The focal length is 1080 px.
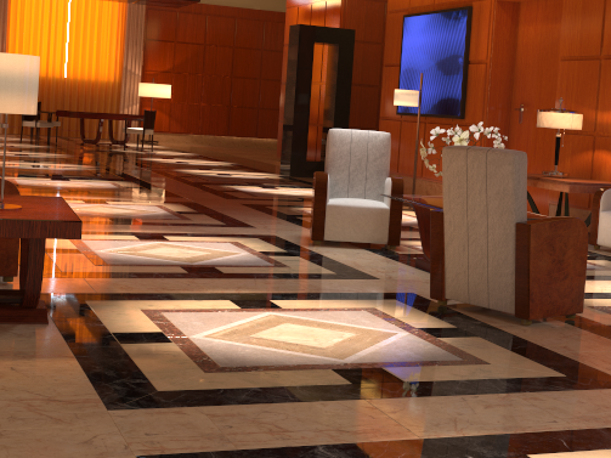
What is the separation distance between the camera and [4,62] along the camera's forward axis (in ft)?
16.4

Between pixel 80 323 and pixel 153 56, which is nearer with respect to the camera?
pixel 80 323

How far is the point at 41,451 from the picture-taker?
342cm

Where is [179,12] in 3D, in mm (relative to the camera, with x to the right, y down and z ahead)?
(-3328, -5699, 28239)

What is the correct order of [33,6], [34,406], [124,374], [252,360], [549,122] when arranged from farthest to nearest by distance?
1. [33,6]
2. [549,122]
3. [252,360]
4. [124,374]
5. [34,406]

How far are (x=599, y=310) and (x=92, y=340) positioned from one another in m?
3.21

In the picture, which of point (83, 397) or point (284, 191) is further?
point (284, 191)

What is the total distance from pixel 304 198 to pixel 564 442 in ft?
32.2

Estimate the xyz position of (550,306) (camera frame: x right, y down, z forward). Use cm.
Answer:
(137, 43, 598)

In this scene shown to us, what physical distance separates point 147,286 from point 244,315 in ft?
3.10

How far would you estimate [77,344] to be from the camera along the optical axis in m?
4.87

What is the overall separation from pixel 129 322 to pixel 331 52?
13.0 m

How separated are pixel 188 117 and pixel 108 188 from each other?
15.8 m

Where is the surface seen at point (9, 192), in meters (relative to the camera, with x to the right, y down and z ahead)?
(-1.67, -0.21, 6.18)

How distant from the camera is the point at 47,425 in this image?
3.67m

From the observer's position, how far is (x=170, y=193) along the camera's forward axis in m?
12.9

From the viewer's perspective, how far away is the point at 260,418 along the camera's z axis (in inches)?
153

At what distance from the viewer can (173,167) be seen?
18179 millimetres

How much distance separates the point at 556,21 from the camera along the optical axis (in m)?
12.4

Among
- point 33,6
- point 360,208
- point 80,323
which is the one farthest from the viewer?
point 33,6

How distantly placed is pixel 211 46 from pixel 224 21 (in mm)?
763

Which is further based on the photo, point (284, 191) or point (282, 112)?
point (282, 112)

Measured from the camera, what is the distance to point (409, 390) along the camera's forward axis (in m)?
4.40
